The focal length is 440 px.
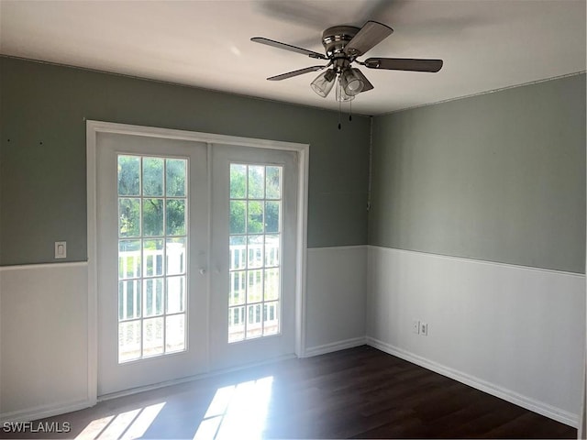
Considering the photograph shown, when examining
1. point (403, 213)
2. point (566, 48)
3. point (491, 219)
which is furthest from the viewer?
point (403, 213)

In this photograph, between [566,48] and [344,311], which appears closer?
[566,48]

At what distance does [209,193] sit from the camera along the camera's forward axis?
3545mm

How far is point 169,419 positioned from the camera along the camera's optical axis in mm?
2902

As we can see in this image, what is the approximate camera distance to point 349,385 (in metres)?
3.49

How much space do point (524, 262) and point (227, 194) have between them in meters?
2.35

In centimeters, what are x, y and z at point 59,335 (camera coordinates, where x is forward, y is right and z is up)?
(294, -158, -78)

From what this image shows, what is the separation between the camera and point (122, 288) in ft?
10.6

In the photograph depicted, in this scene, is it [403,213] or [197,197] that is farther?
[403,213]

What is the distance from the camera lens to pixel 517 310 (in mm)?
3230

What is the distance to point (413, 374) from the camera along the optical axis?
3740 millimetres

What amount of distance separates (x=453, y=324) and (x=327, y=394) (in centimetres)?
123

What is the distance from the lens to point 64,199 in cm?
293

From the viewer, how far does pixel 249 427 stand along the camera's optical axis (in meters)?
2.83

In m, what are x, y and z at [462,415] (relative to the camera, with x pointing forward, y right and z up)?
(3.03, 1.18, -1.36)

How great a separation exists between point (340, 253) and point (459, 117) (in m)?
1.64

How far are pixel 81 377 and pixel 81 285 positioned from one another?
0.64 metres

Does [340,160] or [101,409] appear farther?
[340,160]

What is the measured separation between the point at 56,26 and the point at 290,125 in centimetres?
207

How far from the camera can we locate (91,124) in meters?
3.00

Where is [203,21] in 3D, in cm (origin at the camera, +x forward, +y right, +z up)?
(214, -44, 98)

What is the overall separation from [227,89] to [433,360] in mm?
2914

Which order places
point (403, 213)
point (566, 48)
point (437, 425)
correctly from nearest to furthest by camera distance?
point (566, 48) → point (437, 425) → point (403, 213)
